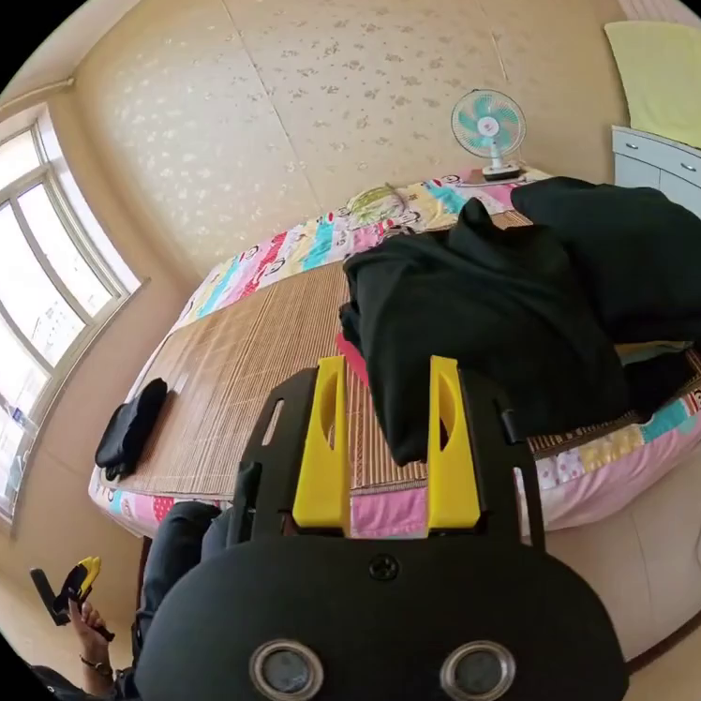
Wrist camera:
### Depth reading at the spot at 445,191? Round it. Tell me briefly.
About 1.2 metres from the camera.

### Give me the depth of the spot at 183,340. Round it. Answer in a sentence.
It's about 1.2 metres away.

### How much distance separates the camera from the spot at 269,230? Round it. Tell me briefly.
Depth: 1.8 metres.

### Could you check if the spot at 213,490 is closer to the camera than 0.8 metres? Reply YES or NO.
YES

